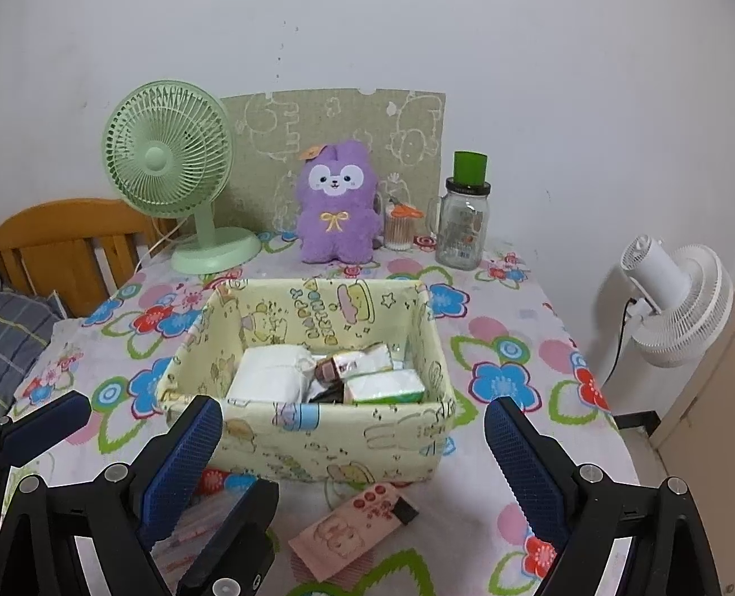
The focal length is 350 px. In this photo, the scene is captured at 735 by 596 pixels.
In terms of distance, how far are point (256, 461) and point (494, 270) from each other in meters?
0.473

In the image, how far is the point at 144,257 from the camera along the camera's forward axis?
2.365 ft

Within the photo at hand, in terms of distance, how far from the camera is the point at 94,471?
0.216 m

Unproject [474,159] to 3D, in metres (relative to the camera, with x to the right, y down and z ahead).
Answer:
(0.160, -0.205, 0.470)

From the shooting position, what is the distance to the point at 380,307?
1.063 feet

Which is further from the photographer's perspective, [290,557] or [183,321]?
[183,321]

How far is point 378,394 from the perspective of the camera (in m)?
0.224

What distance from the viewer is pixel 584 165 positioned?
22.49 inches

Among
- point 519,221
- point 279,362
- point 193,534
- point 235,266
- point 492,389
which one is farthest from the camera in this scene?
point 519,221

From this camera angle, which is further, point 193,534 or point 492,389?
point 492,389

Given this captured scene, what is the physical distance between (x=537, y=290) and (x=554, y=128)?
0.331 m

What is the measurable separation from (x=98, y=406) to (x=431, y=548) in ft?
1.165

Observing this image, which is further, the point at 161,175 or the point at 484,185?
the point at 484,185

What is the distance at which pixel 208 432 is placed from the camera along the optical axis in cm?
9.6

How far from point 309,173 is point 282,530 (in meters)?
0.514

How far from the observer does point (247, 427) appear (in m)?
0.193

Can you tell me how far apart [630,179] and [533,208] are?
263mm

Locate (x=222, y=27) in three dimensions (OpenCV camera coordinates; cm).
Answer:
(-26.3, -51.0, 46.0)

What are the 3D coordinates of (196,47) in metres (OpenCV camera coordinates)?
(-0.322, -0.485, 0.477)

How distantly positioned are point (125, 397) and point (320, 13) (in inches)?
25.89

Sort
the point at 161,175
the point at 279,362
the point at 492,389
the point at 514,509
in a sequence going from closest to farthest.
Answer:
the point at 514,509 → the point at 279,362 → the point at 492,389 → the point at 161,175

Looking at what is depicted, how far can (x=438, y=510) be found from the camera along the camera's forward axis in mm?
224

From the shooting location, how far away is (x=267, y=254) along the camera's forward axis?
23.32 inches
